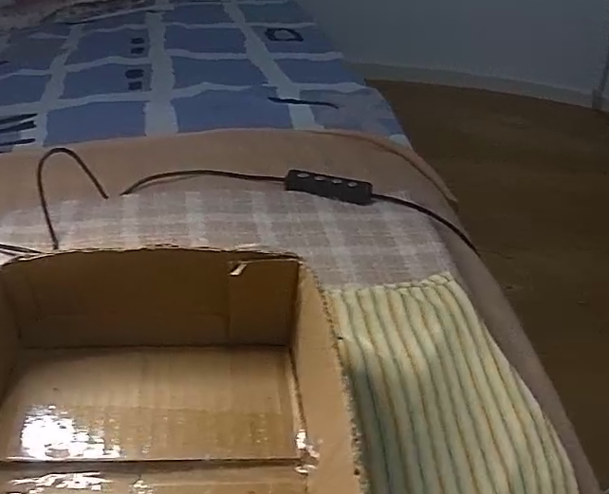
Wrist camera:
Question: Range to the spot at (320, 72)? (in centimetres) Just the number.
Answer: 78.5

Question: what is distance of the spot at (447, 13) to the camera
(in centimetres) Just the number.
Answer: 165.2

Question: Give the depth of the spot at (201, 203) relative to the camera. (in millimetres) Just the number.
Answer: 448

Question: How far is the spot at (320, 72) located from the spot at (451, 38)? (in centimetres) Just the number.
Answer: 109.7

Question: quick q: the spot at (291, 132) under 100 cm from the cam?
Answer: Yes.

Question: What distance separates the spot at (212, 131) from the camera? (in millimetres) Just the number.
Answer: 592

